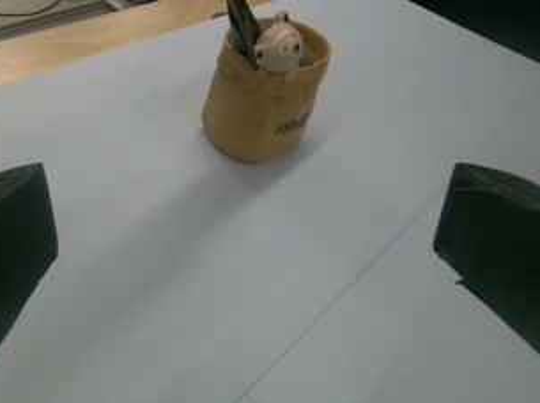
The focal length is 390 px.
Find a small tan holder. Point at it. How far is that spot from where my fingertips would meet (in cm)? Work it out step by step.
Where the fingertips would meet: at (238, 195), depth ≈ 10.8 cm
Small tan holder: at (259, 106), depth ≈ 25.4 cm
Ahead = object depth - fingertip depth = 25.4 - 10.8 = 14.6 cm
Right of the fingertips ≈ 2.0 cm
Down from the fingertips ≈ -6.5 cm
Total distance = sqrt(ahead^2 + right^2 + down^2) = sqrt(14.6^2 + 2.0^2 + (-6.5)^2) = 16.1 cm
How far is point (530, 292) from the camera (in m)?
0.065
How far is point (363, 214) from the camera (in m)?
0.279
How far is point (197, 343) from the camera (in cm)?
20.5
